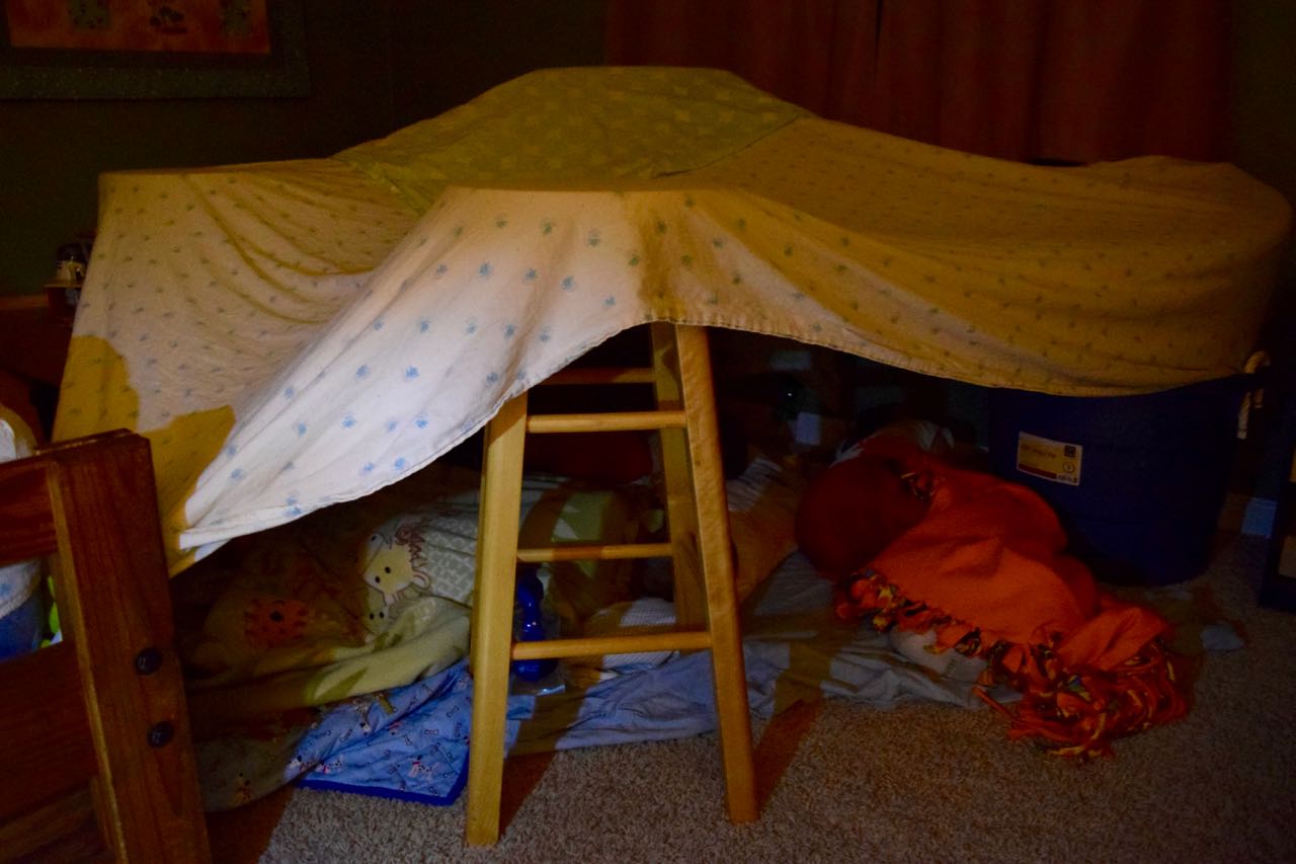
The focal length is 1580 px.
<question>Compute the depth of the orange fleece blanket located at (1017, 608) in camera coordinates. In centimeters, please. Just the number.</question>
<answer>230.0</answer>
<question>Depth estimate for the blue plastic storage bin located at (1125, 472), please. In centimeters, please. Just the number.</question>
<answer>252.8</answer>
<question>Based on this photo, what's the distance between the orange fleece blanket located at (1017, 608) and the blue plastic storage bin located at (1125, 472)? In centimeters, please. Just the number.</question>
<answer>37.3</answer>
